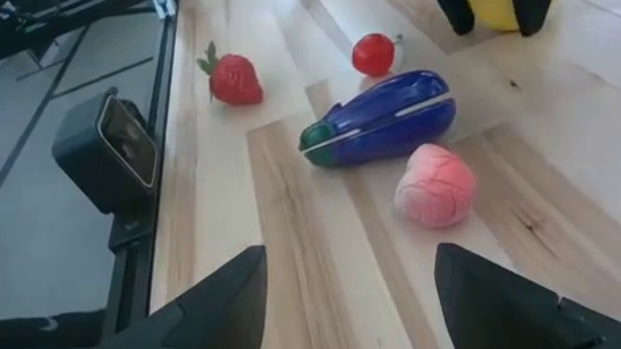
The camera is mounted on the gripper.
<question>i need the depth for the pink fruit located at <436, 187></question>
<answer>15.6 cm</answer>
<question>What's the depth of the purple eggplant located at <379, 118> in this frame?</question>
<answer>19.1 cm</answer>
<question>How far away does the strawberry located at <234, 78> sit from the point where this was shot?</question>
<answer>27.5 cm</answer>
